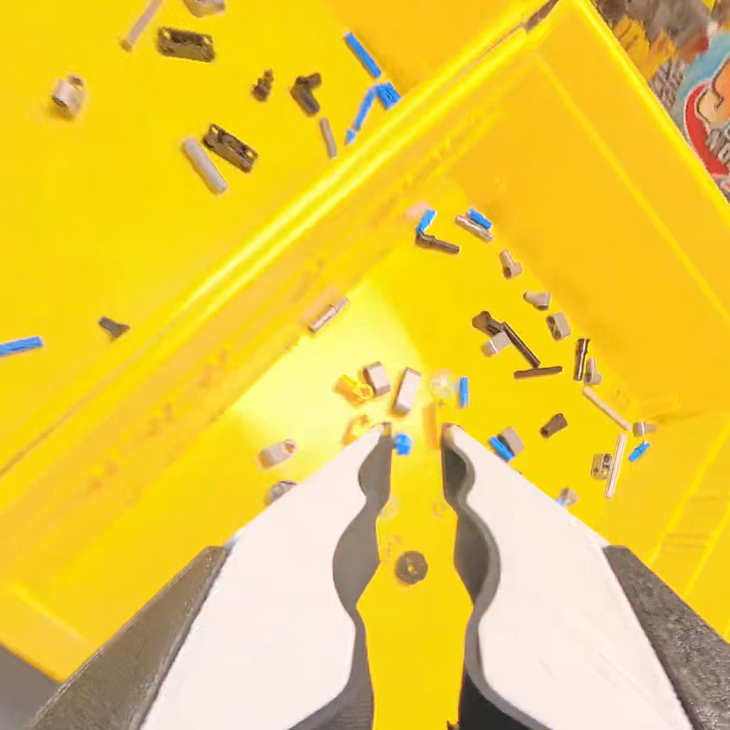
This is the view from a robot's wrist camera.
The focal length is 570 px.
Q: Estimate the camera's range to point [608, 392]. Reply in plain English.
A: From the viewpoint of this photo, point [608, 392] is 0.321 m away.
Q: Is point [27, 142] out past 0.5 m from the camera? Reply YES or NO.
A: NO
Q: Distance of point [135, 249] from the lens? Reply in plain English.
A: The distance from the camera to point [135, 249] comes out to 0.263 m.
